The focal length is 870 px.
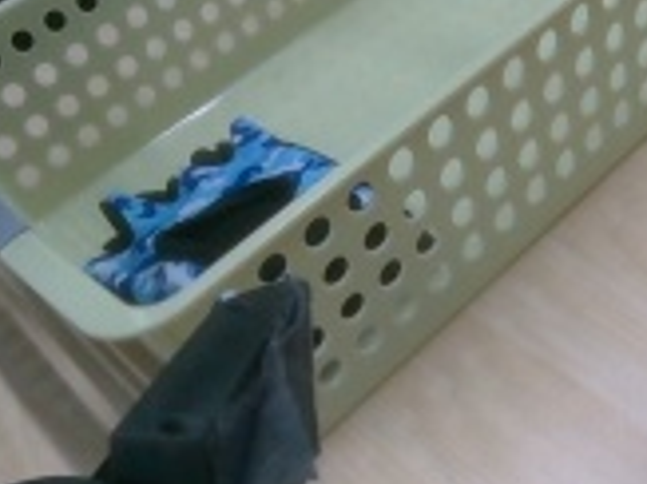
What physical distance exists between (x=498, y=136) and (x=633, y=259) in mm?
66

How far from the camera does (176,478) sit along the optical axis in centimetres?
6.9

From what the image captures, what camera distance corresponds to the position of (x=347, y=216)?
220mm

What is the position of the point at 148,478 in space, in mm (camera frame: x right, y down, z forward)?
(-13, 19, 70)

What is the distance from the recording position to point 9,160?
377 millimetres

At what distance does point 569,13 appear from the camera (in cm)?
23.9

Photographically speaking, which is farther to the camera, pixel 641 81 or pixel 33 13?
pixel 33 13

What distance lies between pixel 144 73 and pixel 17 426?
0.160 m

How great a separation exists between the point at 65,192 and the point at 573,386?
0.245 metres

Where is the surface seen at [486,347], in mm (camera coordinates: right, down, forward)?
(51, 33, 265)

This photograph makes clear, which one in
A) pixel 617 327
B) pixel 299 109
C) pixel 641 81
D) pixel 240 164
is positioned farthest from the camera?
pixel 299 109

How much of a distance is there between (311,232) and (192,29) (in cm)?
20.7

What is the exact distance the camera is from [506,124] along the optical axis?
242 mm

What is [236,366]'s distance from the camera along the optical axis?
81 mm

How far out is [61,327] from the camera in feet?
1.139

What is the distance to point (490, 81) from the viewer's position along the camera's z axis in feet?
0.760

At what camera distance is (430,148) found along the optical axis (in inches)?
8.95

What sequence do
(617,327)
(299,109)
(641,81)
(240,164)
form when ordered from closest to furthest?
(617,327)
(641,81)
(240,164)
(299,109)

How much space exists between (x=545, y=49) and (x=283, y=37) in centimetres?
20.7

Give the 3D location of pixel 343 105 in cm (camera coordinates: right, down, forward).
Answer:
(1.1, -6.0, 38.6)

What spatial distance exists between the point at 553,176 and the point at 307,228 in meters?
0.091

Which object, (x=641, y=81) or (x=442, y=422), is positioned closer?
(x=442, y=422)

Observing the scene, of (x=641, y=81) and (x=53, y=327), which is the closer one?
(x=641, y=81)
